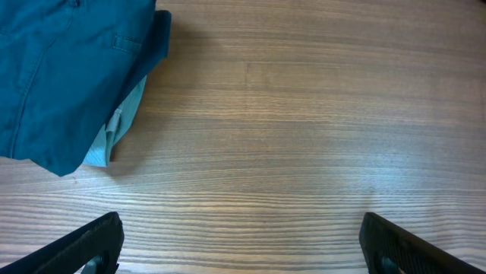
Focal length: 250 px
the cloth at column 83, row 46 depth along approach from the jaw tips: 18 centimeters
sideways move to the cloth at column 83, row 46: left by 16 centimeters
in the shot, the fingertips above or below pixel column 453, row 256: above
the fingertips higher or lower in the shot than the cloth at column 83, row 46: lower
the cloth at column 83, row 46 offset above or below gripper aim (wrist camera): up by 5 centimeters
